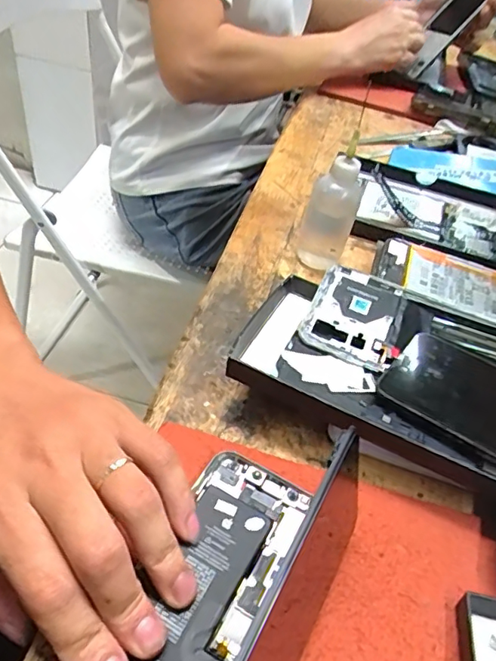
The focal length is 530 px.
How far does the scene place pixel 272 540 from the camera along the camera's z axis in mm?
253

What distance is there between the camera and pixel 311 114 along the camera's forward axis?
0.639m

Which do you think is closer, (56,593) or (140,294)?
(56,593)

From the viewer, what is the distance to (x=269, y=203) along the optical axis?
491 mm

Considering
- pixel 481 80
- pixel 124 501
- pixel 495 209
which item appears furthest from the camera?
pixel 481 80

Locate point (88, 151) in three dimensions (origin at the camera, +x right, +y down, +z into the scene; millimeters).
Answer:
(-426, -478, 1418)

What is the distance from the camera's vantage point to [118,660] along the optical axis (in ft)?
0.666

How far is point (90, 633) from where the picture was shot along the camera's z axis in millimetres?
200

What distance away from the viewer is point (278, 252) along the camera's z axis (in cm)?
43.7

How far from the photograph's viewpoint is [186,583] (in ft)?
0.741

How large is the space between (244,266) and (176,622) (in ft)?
0.865

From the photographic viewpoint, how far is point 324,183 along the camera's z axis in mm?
389

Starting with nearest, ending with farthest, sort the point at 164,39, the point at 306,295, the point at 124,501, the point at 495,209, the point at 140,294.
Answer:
the point at 124,501
the point at 306,295
the point at 495,209
the point at 164,39
the point at 140,294

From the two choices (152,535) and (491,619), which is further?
(491,619)

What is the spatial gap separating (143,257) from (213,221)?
6.18 inches

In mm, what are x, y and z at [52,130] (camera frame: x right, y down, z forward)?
(-523, -534, 1417)

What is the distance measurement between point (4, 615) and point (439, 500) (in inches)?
8.70

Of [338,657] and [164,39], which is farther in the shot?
[164,39]

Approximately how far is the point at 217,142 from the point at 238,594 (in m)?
0.645

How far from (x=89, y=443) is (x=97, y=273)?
2.207ft

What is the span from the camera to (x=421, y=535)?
272 millimetres

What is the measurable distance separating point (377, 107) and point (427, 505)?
0.541 m

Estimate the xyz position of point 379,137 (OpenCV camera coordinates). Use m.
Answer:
(0.148, -0.218, 0.603)
